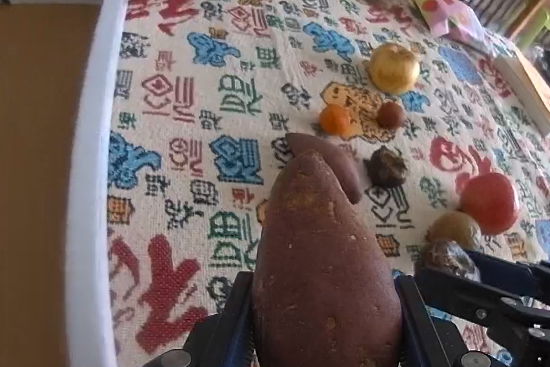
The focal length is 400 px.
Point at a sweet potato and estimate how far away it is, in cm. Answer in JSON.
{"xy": [326, 330], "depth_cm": 8.9}
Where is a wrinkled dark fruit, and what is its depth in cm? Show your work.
Pixel: (387, 167)
Edge pixels: (379, 148), (394, 187)
Size in pixels = √((394 - 379)² + (187 - 148)²) = 42 px
True size ≈ 4.0 cm
Depth = focal length × true size / size in pixels = 400 × 4.0 / 42 = 38.1 cm
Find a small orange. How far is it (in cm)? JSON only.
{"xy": [333, 120], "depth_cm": 39.5}
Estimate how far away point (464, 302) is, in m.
0.19
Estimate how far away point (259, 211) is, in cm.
32.0
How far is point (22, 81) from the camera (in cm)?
28.0
